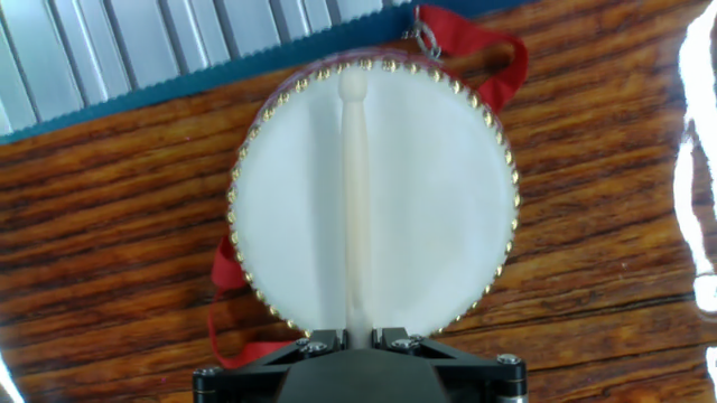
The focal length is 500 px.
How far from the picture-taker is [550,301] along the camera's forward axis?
409 mm

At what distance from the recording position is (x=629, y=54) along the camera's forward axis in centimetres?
38.0

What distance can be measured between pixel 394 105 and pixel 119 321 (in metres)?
0.294

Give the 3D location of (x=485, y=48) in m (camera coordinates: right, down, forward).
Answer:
(0.091, -0.119, 0.378)

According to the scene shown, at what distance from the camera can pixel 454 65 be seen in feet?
1.247

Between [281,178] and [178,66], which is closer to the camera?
[281,178]

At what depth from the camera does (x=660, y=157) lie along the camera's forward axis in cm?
39.2

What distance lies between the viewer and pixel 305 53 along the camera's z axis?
378 millimetres

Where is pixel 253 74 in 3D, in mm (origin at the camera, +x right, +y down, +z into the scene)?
(-82, -101, 380)

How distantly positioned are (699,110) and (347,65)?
0.951ft

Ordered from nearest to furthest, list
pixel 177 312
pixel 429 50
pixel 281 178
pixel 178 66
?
pixel 281 178, pixel 429 50, pixel 178 66, pixel 177 312

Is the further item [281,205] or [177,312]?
[177,312]

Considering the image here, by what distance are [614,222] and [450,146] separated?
200mm

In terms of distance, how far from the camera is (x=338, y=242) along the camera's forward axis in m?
0.282

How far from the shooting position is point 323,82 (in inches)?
10.62

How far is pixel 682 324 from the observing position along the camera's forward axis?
1.356 ft

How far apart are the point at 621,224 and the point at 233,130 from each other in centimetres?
31.1

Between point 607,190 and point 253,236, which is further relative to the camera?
point 607,190

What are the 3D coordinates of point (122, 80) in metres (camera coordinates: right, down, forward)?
(-0.180, -0.097, 0.382)

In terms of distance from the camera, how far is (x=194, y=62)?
379mm

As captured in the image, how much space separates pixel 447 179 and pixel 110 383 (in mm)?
331

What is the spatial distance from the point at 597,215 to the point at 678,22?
0.154m

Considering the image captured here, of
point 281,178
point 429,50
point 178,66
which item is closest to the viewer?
point 281,178
